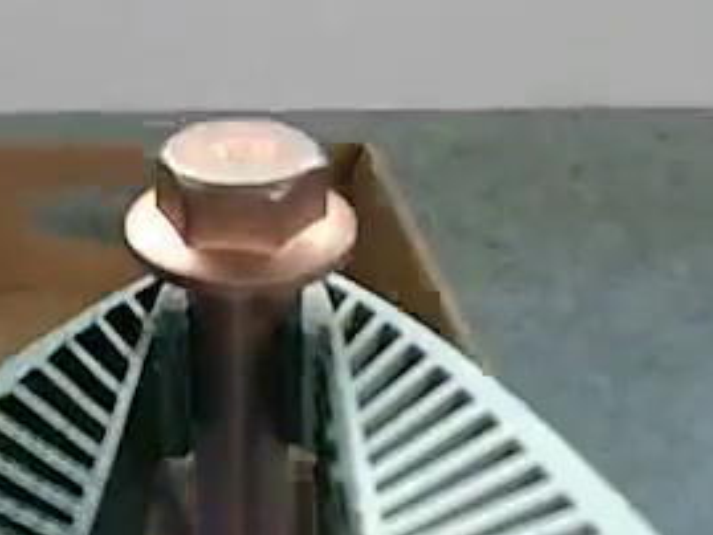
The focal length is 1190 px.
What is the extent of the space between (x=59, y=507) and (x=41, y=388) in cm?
1.7

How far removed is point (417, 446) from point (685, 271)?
1.444 feet

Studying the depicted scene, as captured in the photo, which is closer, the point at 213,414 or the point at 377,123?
the point at 213,414

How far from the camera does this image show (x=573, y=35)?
1.801 feet

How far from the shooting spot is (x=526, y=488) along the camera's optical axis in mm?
94

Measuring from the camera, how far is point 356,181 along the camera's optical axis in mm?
420

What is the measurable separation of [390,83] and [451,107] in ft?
0.121

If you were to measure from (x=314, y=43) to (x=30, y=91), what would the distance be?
12.2 cm

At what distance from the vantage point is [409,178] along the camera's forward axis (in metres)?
0.531

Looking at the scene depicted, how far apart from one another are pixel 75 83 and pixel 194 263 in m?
0.394

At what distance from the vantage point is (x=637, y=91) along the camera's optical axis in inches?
23.06

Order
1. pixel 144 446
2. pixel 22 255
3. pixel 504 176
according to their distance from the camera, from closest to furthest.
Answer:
pixel 144 446 < pixel 22 255 < pixel 504 176

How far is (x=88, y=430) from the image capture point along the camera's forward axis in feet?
0.347

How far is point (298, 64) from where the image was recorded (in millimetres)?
512

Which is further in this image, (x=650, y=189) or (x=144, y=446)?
(x=650, y=189)

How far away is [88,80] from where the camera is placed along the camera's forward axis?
1.589ft

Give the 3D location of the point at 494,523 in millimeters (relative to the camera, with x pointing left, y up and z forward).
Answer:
(-10, -19, 92)

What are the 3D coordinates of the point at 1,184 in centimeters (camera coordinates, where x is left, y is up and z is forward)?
(11.7, 2.7, 38.7)

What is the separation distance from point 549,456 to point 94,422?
3.9 centimetres

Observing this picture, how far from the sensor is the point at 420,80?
1.769 feet

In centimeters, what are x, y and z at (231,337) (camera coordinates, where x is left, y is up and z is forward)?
(1.2, -0.7, 11.4)

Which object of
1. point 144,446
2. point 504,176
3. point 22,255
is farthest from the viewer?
point 504,176
